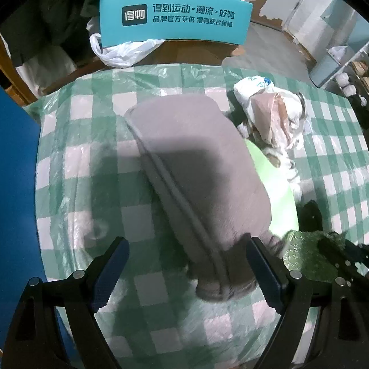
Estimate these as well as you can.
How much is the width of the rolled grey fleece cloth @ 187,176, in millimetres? 87
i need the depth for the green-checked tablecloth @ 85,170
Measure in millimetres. 154
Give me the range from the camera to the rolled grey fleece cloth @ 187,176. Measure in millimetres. 141
